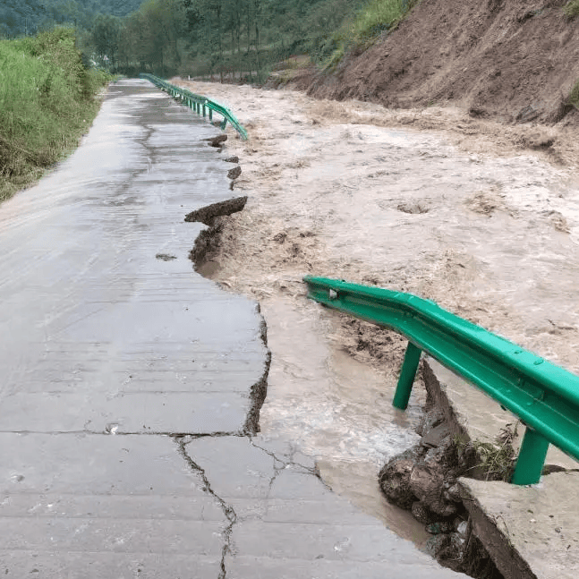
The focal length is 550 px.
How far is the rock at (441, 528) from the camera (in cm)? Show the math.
Edge pixels: (425, 529), (452, 527)
Actual span ≈ 13.3 cm
Span in the image = √((452 − 425)² + (529 − 527)²) = 27 px
Distance from the camera = focal length × actual span / span in the image = 550 × 13.3 / 27 = 270.9 cm
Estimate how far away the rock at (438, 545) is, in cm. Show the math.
Edge pixels: (425, 550), (453, 533)
Actual span ≈ 15.3 cm
Span in the image = √((453 − 425)² + (550 − 533)²) = 33 px
Distance from the camera = focal length × actual span / span in the image = 550 × 15.3 / 33 = 255.0 cm
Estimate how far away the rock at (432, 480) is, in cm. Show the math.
Edge pixels: (415, 462), (450, 516)
Actual span ≈ 33.1 cm
Span in the image = √((450 − 415)² + (516 − 462)²) = 64 px
Distance from the camera = focal length × actual span / span in the image = 550 × 33.1 / 64 = 284.5 cm
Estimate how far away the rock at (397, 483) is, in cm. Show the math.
Edge pixels: (407, 450), (406, 509)
Actual span ≈ 31.6 cm
Span in the image = √((407 − 406)² + (509 − 450)²) = 59 px
Distance from the camera = focal length × actual span / span in the image = 550 × 31.6 / 59 = 294.6 cm
